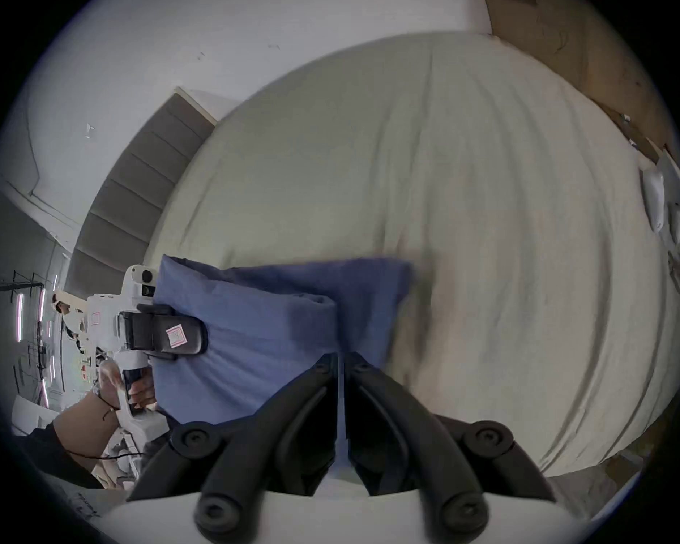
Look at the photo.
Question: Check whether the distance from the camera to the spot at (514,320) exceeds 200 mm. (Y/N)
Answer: N

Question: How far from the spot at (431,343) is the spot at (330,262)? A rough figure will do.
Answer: 109 mm

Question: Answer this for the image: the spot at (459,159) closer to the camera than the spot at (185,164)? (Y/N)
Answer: Y

